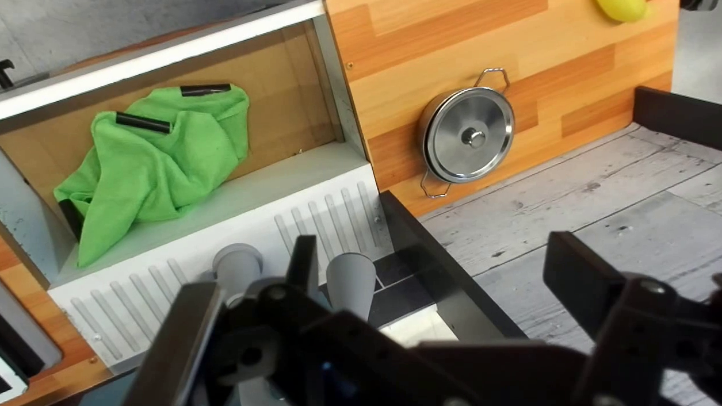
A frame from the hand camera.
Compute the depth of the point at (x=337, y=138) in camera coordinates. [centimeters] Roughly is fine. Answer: 52 cm
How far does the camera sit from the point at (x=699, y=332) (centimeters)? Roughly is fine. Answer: 11 cm
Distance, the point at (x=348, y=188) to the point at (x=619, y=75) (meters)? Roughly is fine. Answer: 0.33 m
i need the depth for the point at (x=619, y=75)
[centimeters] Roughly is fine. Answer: 48 cm
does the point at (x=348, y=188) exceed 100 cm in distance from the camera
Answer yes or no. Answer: No
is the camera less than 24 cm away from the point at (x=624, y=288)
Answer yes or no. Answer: Yes
